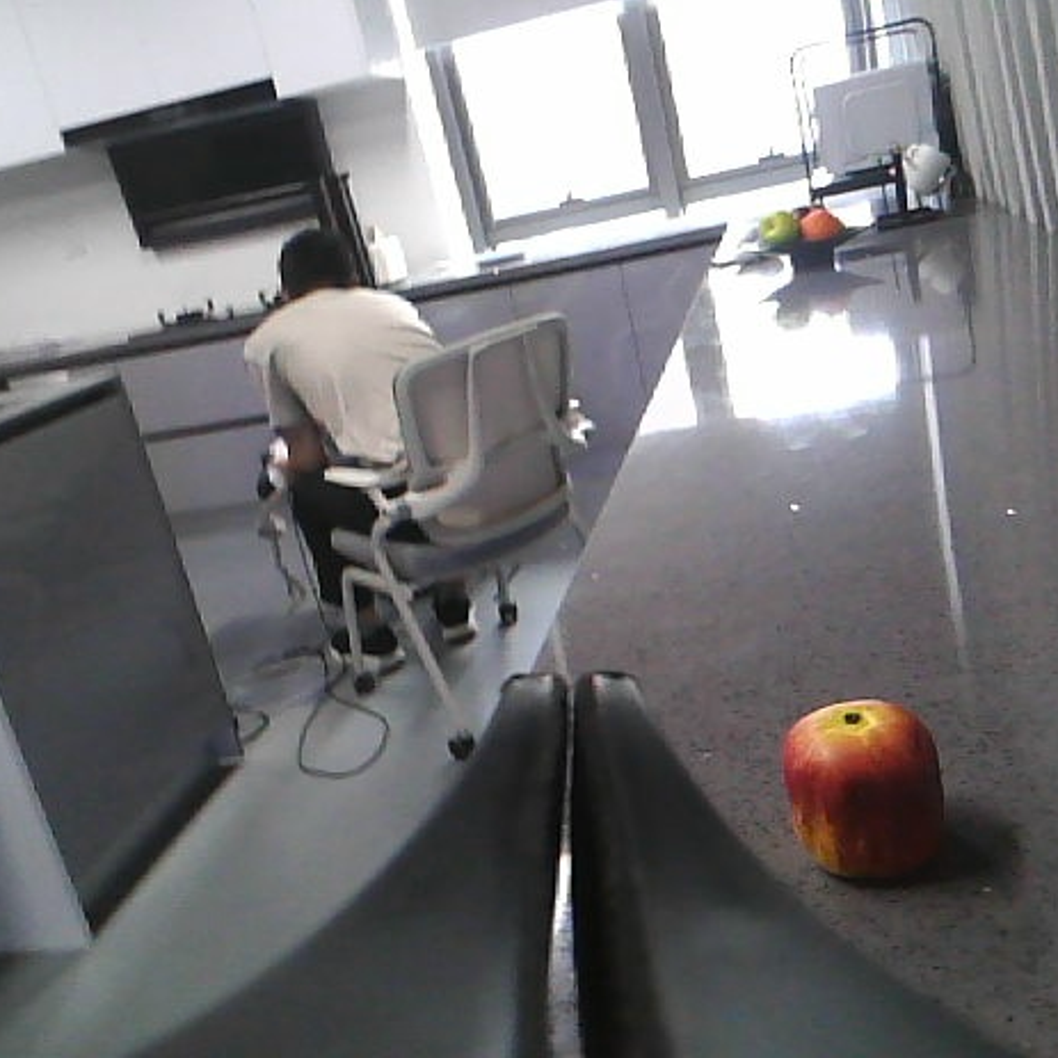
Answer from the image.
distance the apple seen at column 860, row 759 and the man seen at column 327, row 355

212.0 centimetres

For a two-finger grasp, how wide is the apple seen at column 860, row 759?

6.1 centimetres

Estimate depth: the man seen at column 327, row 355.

245.1 centimetres

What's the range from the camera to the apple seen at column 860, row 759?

46.7 centimetres

